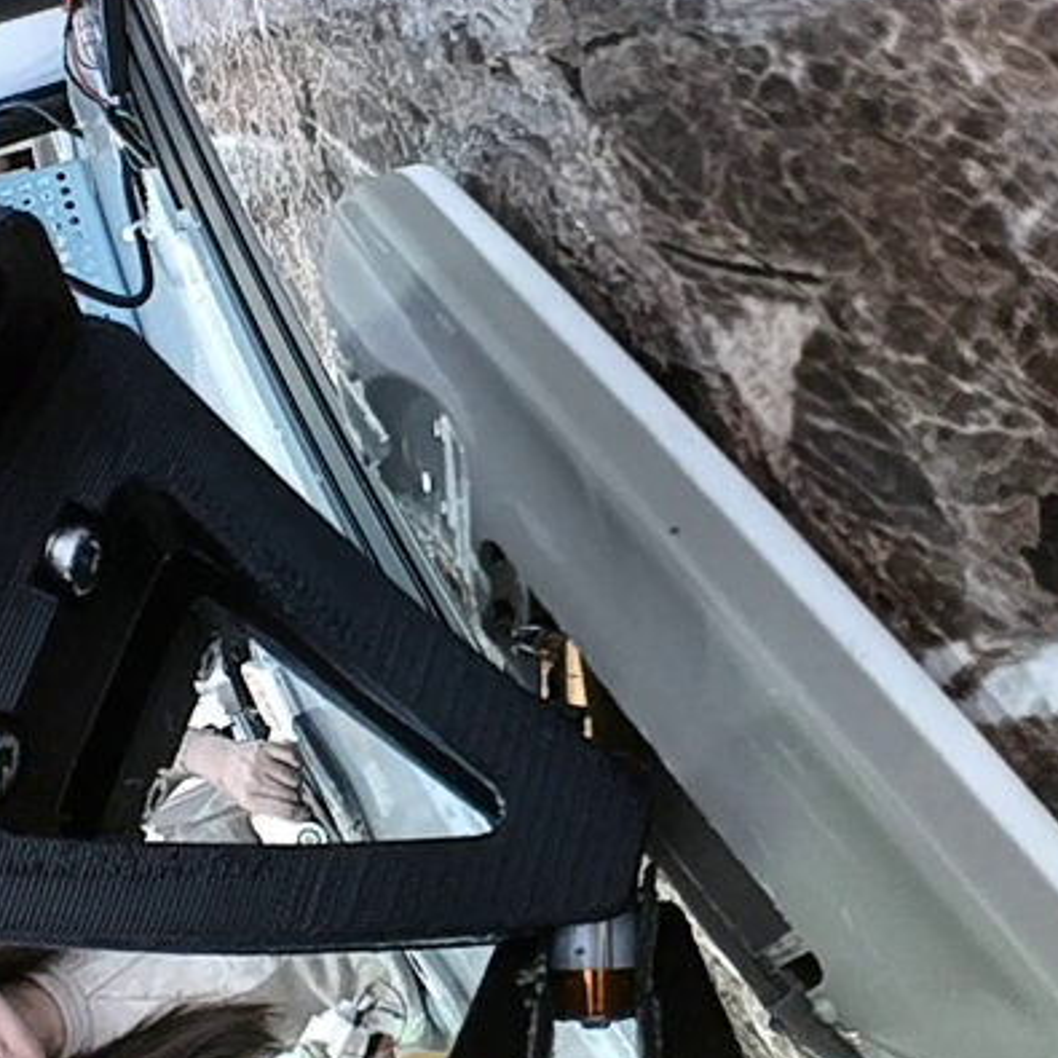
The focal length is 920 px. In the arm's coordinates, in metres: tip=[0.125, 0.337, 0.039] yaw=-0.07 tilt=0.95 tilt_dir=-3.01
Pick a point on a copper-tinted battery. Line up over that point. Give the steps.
Copper-tinted battery: pixel (590, 968)
Spot straight below the gripper: (796, 801)
Error right in the image: about 0.005 m (measured in the arm's xy plane; from this camera angle, the point appears left of the landing spot)
Error up in the image: about 0.008 m (measured in the arm's xy plane; from this camera angle, the point appears below the landing spot)
Image right, in the arm's axes = (cos(yaw), sin(yaw)) = (cos(-0.07), sin(-0.07)) = (0.998, -0.070)
Image up, in the arm's axes = (-sin(yaw), cos(yaw)) = (0.070, 0.998)
Move = error right * image right + error up * image up = 0.005 * (0.998, -0.070) + 0.008 * (0.070, 0.998) = (0.006, 0.008) m
Target = tip + move = (0.125, 0.337) + (0.006, 0.008) = (0.131, 0.345) m
Distance to move = sqrt(0.006^2 + 0.008^2) = 0.010 m
Lined up before moving (within 0.02 m)? 0.010 < 0.02, so yes
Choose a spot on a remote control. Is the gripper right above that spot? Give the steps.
Remote control: pixel (732, 909)
Spot straight below the gripper: (796, 801)
Error right in the image: about 0.009 m (measured in the arm's xy plane; from this camera angle, the point appears left of the landing spot)
Error up in the image: about 0.009 m (measured in the arm's xy plane; from this camera angle, the point appears below the landing spot)
Image right, in the arm's axes = (cos(yaw), sin(yaw)) = (cos(-0.07), sin(-0.07)) = (0.998, -0.070)
Image up, in the arm's axes = (-sin(yaw), cos(yaw)) = (0.070, 0.998)
Move = error right * image right + error up * image up = 0.009 * (0.998, -0.070) + 0.009 * (0.070, 0.998) = (0.010, 0.008) m
Target = tip + move = (0.125, 0.337) + (0.010, 0.008) = (0.135, 0.345) m
Distance to move = sqrt(0.010^2 + 0.008^2) = 0.013 m
Lined up (within 0.02 m)? 0.013 < 0.02, so yes
